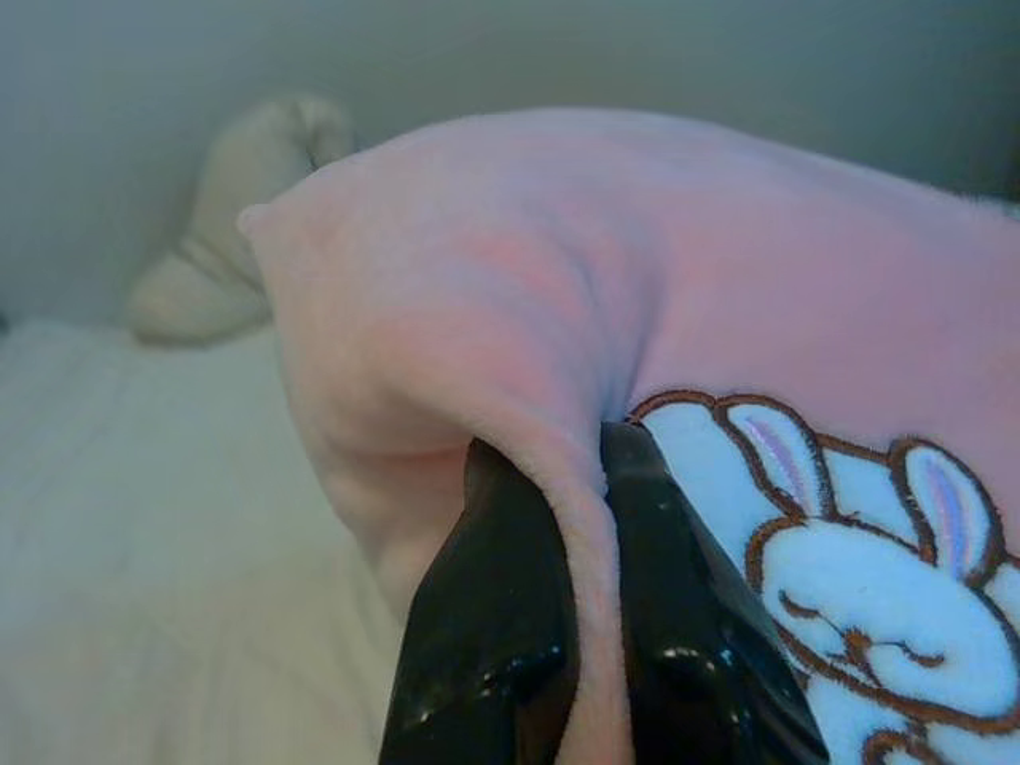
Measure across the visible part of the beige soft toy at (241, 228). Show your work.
Physical size ≈ 37.3 cm
Edge pixels: (179, 342), (314, 96)
Size in the image = √((314 - 179)² + (342 - 96)²) = 281 px
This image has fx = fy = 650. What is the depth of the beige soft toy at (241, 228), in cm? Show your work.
Depth = focal length × physical size / size in the image = 650 × 37.3 / 281 = 86.3 cm
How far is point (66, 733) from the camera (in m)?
0.371
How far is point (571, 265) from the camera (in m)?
0.109
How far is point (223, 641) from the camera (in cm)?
41.5
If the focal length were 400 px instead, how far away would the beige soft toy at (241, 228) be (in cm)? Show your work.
Depth = focal length × physical size / size in the image = 400 × 37.3 / 281 = 53.1 cm
